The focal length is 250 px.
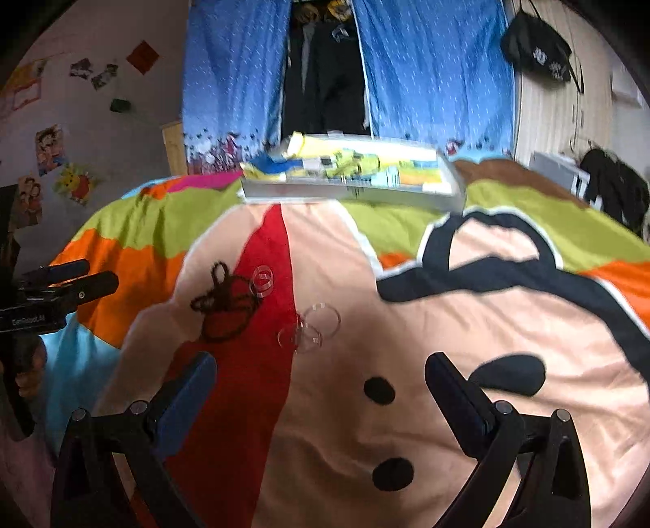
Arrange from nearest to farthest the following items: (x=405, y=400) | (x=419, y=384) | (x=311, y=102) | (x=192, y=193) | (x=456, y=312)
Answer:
(x=405, y=400)
(x=419, y=384)
(x=456, y=312)
(x=192, y=193)
(x=311, y=102)

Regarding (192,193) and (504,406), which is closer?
(504,406)

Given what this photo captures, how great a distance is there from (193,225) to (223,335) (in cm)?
21.4

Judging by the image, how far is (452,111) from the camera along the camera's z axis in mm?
736

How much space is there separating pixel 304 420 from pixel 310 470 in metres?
0.045

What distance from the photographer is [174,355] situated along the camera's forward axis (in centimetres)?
20.7

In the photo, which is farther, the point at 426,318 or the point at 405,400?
the point at 426,318

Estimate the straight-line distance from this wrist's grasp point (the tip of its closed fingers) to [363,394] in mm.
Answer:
88

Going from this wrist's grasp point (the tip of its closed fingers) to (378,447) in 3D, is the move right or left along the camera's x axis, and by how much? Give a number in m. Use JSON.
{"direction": "right", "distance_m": 0.039}

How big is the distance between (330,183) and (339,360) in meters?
0.237

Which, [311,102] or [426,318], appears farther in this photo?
[311,102]

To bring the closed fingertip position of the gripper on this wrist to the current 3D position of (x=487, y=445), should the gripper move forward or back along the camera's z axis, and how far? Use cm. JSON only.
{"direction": "back", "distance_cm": 7.6}

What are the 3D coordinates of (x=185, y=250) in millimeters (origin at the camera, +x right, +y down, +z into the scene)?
(-207, -49, 340)

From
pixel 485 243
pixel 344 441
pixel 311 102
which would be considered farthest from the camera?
pixel 311 102

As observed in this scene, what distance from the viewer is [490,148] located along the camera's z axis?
0.740m

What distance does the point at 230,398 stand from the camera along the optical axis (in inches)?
7.03

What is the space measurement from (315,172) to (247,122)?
0.937 meters

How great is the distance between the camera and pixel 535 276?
240 millimetres

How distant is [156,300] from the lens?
0.952ft

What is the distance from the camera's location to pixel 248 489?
117 mm

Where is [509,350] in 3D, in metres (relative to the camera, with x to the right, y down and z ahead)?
(0.205, 0.073, 0.208)

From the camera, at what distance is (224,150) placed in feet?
3.645

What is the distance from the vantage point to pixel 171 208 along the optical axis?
0.466 meters

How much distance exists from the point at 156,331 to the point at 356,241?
26.5cm

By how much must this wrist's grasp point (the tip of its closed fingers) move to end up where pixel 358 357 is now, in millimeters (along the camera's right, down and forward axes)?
(36, 35, 102)

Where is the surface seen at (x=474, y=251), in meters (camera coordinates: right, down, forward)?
(0.197, -0.040, 0.276)

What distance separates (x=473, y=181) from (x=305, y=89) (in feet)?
2.895
